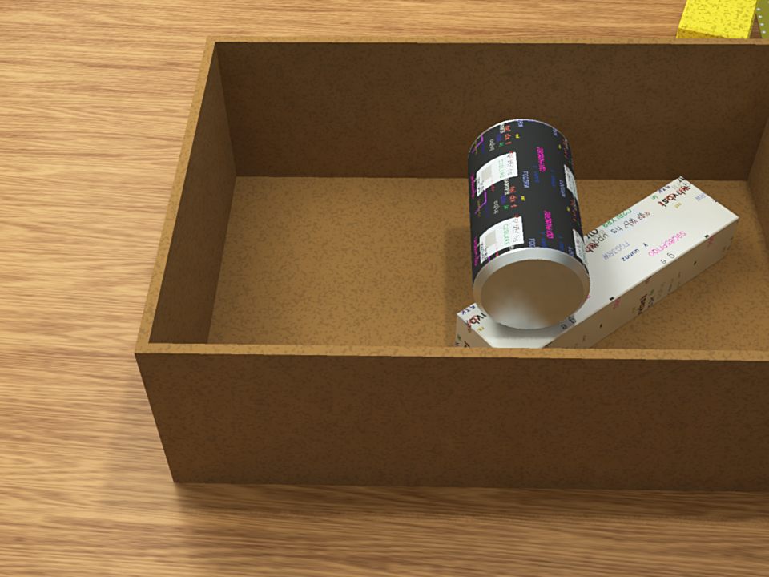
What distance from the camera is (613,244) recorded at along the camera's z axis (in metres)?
0.669

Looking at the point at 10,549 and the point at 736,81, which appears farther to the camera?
the point at 736,81

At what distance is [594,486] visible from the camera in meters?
0.594

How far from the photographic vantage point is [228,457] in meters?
0.582

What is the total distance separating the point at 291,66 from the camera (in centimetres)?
69.5

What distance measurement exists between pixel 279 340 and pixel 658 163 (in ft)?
0.979

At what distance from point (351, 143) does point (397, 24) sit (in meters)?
0.200

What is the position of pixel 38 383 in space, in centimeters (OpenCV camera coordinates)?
(-21.3, 5.8, 65.1)

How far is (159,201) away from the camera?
2.485 feet

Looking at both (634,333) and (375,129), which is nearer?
(634,333)

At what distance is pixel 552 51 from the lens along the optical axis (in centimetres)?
68.1

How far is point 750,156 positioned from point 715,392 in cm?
27.6

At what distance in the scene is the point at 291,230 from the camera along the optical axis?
732 millimetres

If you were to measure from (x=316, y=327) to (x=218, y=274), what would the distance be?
8.0 centimetres

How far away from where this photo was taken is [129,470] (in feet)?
2.000

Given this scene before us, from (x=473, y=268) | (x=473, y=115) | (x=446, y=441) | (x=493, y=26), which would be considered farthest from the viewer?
(x=493, y=26)

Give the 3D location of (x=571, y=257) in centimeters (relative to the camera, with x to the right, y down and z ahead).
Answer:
(10.3, -1.7, 58.0)
